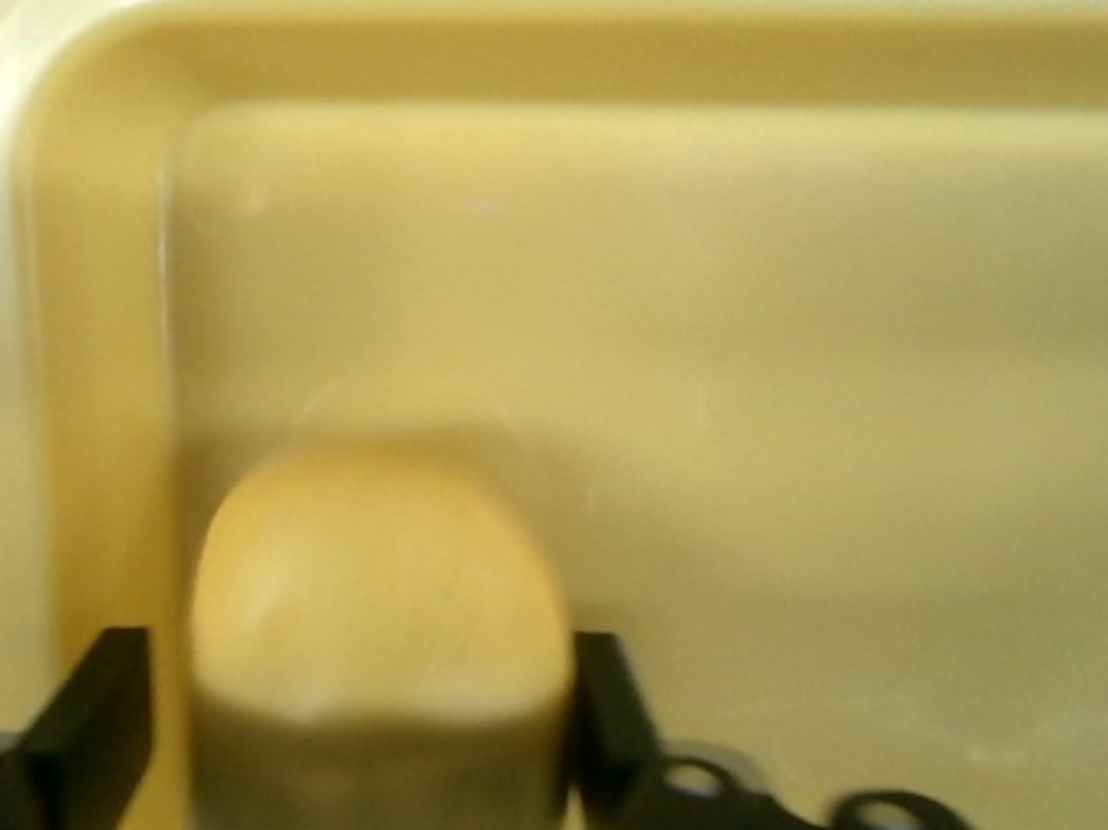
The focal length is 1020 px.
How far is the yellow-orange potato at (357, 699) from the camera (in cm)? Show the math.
Physical size: about 5.4 cm
Edges: (192, 699), (572, 699)
Apparent size = 572 - 192 = 380 px
Depth = focal length * physical size / apparent size = 1020 * 5.4 / 380 = 14.5 cm
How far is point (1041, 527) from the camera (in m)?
0.168
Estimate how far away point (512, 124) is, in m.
0.166
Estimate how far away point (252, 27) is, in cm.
14.8
